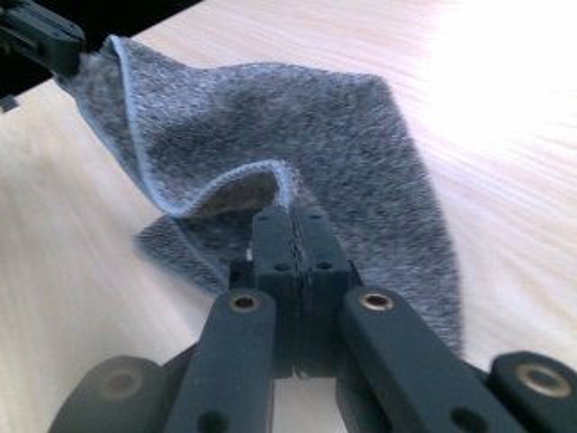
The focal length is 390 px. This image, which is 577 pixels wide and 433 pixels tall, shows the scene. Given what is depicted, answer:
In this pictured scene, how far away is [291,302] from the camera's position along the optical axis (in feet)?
0.263

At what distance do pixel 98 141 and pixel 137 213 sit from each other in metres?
0.130

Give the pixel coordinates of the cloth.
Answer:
[303,127]

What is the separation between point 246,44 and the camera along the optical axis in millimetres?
444

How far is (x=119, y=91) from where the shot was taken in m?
0.196

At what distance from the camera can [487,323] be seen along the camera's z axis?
19.1cm

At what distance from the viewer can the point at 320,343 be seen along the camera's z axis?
81 millimetres

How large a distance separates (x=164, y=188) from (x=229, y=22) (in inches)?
15.97

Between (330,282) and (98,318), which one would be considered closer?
(330,282)

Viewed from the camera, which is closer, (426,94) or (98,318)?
(98,318)

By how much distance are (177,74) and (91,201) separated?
161mm

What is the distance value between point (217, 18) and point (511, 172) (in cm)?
42.0

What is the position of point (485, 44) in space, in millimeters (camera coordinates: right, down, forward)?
(167, -147, 349)

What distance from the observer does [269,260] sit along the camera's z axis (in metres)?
0.085

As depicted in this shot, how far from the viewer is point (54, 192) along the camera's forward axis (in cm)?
32.4

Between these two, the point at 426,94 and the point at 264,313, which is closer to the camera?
the point at 264,313

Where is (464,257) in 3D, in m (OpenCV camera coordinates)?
(0.092, 0.022, 0.216)

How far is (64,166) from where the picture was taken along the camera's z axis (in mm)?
348
